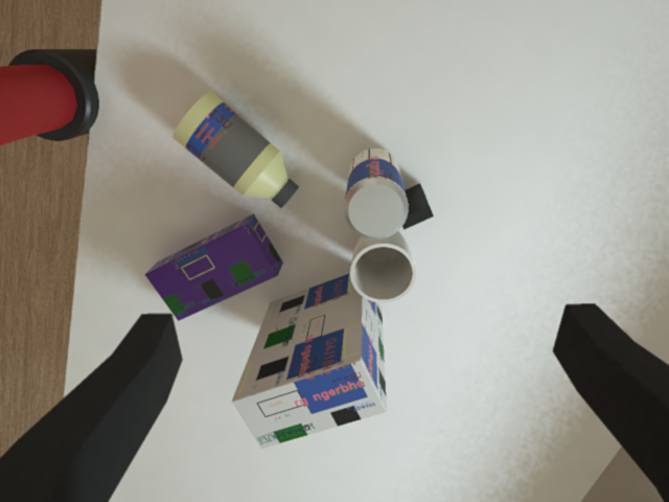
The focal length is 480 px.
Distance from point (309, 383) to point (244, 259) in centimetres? 17.4
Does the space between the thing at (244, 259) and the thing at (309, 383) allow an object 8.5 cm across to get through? No
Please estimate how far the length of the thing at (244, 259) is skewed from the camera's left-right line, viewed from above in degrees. 28
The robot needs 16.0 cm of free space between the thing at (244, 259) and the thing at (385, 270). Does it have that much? No
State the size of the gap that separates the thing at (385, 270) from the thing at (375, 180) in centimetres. 2.4
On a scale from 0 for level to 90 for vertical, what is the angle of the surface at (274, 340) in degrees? 90
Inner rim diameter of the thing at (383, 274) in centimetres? 5.8
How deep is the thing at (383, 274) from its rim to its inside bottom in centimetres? 7.5
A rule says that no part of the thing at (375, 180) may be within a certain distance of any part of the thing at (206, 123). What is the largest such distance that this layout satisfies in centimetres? 5.2
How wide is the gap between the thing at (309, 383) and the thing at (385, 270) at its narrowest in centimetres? 0.4
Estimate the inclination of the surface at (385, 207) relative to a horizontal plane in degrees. 0
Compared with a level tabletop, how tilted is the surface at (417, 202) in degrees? 90
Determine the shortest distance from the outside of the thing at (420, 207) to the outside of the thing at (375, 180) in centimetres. 0.7
